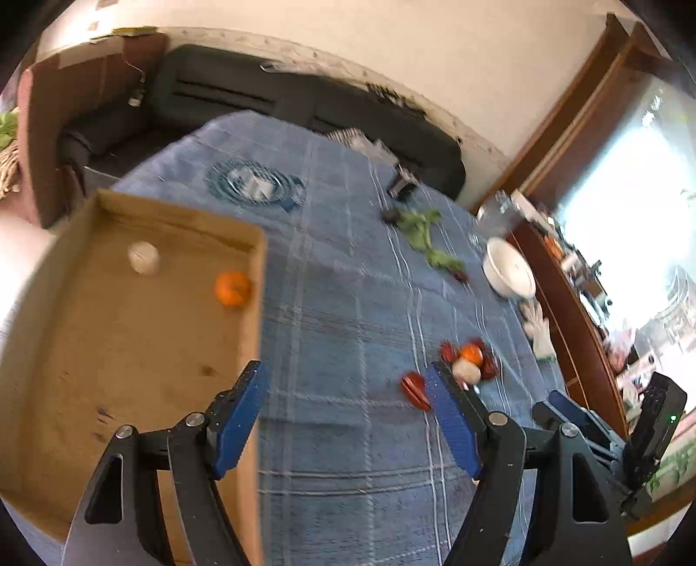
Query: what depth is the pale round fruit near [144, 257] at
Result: About 0.19 metres.
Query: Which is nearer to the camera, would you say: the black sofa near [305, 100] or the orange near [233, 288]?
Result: The orange.
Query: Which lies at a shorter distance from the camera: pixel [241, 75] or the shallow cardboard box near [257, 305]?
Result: The shallow cardboard box near [257, 305].
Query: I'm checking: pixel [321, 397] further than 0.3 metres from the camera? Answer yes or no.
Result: No.
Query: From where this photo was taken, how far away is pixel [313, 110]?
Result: About 1.05 metres.
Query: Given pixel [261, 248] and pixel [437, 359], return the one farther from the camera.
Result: Pixel [437, 359].
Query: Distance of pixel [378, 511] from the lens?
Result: About 0.17 metres.
